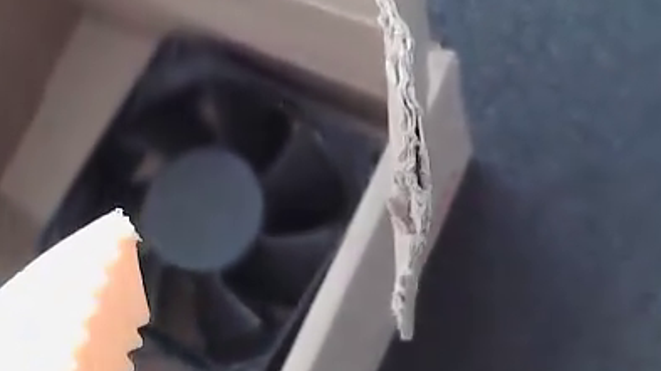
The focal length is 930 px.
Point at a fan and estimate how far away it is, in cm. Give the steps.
Position in the image: (235, 188)
Endpoints: (151, 317), (287, 99)
Size in pixels = sqrt((287 - 151)^2 + (317 - 99)^2) = 257 px
True size: about 8.4 cm
Depth = focal length * true size / size in pixels = 930 * 8.4 / 257 = 30.4 cm
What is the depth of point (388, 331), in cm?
27.6
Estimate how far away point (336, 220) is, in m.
0.294
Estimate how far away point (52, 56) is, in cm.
34.0
